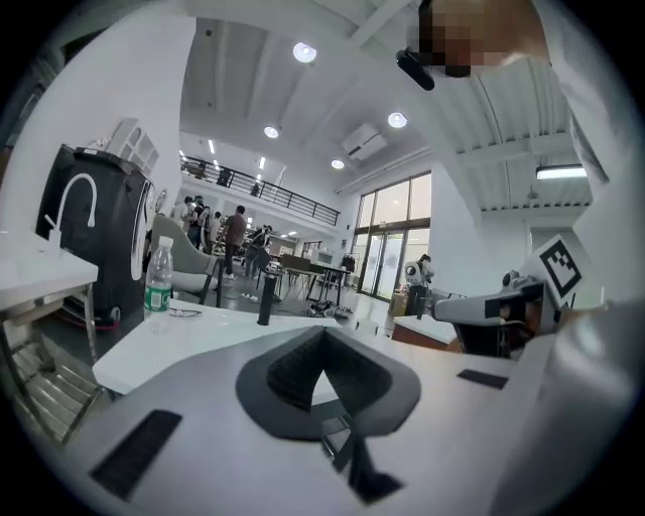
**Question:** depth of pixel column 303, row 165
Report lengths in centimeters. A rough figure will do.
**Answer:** 591 cm

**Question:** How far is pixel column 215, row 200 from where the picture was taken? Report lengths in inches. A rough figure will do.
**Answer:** 176 in

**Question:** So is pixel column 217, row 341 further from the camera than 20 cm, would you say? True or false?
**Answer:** true

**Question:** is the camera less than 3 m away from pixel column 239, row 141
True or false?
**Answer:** false

